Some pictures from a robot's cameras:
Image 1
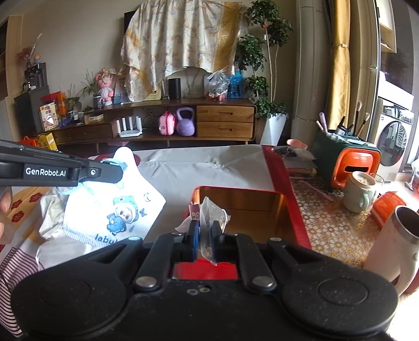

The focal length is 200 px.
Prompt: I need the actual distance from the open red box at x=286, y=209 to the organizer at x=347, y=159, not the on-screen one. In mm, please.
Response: They're about 243 millimetres apart.

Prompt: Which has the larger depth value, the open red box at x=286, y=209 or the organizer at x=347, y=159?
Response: The organizer is the more distant one.

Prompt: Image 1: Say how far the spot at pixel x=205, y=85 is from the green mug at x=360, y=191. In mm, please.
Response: Looks like 1667 millimetres.

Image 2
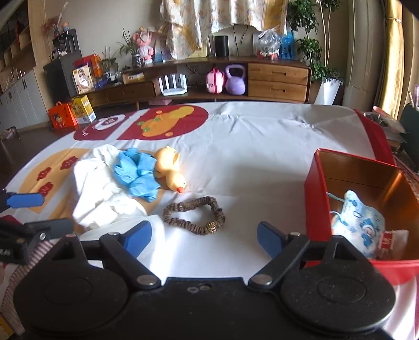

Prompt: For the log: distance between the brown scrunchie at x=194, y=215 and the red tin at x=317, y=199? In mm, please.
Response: Just about 157 millimetres.

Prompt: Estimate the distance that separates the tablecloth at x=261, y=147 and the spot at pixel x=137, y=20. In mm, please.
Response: My estimate is 1995 millimetres.

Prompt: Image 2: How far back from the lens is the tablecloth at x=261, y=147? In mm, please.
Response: Its depth is about 363 millimetres.

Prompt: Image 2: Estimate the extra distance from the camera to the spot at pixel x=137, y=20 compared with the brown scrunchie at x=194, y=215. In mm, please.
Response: Depth difference is 1133 millimetres.

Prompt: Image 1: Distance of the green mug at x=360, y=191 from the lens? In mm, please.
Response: It's roughly 355 millimetres from the lens.

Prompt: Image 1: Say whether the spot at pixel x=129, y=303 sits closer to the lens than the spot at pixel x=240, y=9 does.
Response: Yes.

